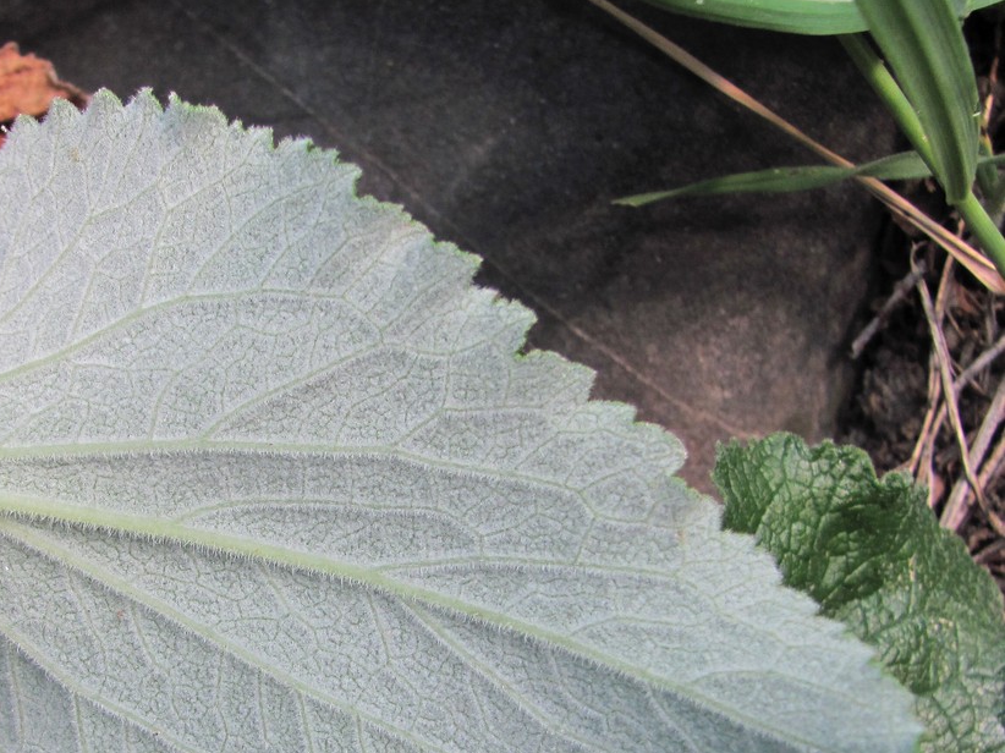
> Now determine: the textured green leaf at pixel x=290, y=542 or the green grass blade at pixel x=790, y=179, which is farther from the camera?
The green grass blade
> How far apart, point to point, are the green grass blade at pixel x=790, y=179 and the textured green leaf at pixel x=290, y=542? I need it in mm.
Approx. 80 mm
